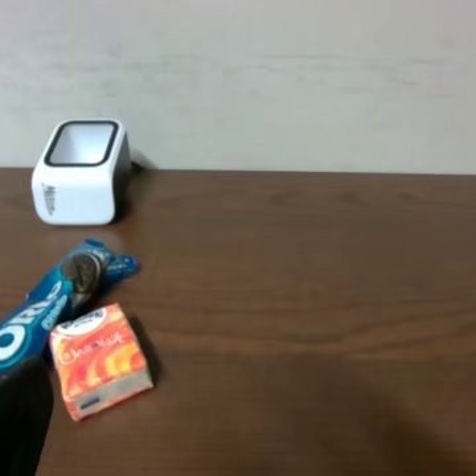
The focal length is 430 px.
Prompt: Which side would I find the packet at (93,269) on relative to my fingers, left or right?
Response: left

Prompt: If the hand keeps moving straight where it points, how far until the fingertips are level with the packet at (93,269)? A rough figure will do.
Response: 24 cm

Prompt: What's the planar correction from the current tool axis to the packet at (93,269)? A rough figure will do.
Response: left by 14 cm and down by 10 cm

